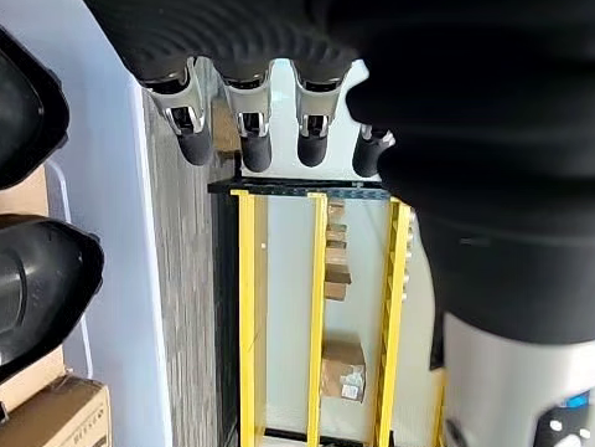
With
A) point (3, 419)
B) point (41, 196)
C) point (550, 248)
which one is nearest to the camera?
point (550, 248)

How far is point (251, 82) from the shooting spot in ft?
0.478

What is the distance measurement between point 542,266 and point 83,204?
364mm

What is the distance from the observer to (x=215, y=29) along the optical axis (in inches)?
3.19

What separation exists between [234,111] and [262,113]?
0.012 m

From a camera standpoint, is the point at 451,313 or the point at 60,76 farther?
the point at 60,76

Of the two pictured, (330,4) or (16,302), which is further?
(16,302)

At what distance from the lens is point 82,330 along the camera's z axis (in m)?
0.357

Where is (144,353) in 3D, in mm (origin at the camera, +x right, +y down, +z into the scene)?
(-149, 127, 363)

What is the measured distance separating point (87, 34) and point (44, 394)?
296 mm

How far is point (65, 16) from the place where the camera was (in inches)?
10.77

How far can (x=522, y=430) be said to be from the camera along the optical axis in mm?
62

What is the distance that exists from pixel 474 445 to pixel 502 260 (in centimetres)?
3.6

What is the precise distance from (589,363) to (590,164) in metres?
0.030

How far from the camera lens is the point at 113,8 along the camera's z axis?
0.257ft

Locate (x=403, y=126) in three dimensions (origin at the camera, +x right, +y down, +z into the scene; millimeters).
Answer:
(16, -15, 63)

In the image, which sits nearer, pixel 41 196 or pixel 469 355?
pixel 469 355

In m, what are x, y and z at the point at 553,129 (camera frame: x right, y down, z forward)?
(0.030, -0.011, 0.048)

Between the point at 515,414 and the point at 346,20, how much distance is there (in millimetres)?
67

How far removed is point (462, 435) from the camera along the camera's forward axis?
0.070 metres

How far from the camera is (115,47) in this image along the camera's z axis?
95 millimetres

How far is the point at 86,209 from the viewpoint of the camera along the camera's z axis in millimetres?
341

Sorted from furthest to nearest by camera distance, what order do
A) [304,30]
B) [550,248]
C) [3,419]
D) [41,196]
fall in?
[41,196] > [3,419] > [304,30] > [550,248]
